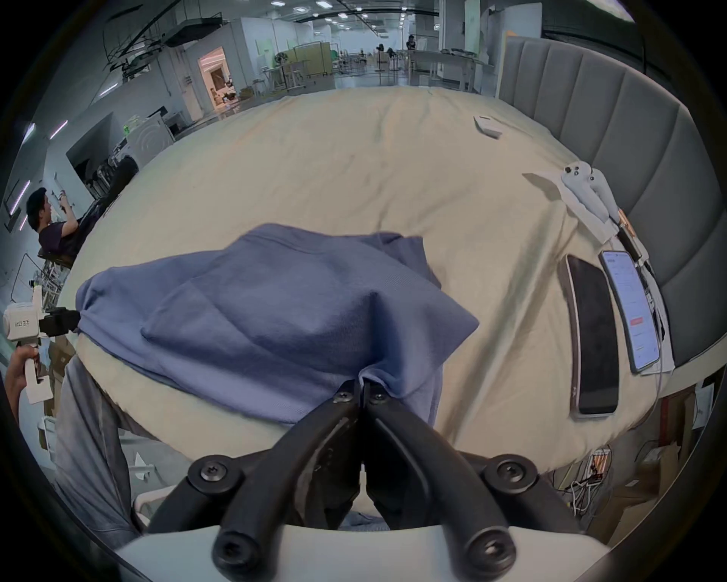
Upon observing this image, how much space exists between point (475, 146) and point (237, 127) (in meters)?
0.700

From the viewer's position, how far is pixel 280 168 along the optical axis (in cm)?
27.4

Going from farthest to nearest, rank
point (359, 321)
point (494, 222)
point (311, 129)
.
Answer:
point (311, 129), point (494, 222), point (359, 321)

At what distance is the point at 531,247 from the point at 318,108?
610mm

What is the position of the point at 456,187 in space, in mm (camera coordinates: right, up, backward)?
(110, 123, -221)

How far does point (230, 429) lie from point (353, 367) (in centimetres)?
11.5

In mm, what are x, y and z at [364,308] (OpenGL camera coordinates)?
(1, -10, -130)

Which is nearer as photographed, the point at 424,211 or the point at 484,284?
the point at 484,284

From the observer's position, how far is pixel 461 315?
0.136 m

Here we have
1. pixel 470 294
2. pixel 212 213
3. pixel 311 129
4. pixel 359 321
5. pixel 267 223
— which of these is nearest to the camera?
pixel 359 321

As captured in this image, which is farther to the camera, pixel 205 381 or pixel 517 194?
pixel 517 194

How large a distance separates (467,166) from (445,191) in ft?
0.273

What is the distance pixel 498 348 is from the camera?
0.131 metres

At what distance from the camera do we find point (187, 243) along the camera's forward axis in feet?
0.717

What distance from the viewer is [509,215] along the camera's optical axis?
195mm

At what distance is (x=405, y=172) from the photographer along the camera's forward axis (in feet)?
0.790

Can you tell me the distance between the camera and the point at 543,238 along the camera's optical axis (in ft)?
0.572

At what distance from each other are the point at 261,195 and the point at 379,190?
0.504 ft

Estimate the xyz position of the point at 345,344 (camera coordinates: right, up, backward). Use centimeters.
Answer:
(-1.1, -3.3, -13.3)

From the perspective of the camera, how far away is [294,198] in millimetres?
232

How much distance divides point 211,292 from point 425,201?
0.768ft

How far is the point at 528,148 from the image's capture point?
0.944 feet

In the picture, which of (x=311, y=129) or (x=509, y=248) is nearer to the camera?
(x=509, y=248)
